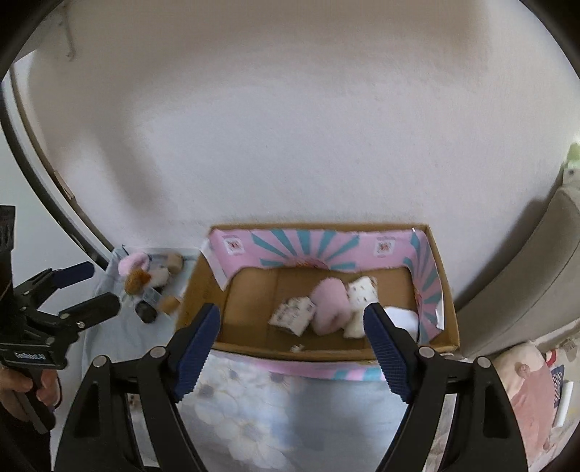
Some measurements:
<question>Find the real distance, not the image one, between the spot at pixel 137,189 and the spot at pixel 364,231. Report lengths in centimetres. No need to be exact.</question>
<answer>About 32 cm</answer>
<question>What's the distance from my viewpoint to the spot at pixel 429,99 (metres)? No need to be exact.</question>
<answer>About 0.14 m</answer>
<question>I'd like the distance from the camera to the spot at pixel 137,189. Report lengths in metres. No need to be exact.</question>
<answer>About 0.27 m</answer>
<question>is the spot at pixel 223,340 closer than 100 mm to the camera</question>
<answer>No</answer>
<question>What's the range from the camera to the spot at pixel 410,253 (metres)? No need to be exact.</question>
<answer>About 0.28 m</answer>
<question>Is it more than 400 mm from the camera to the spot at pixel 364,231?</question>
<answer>No</answer>
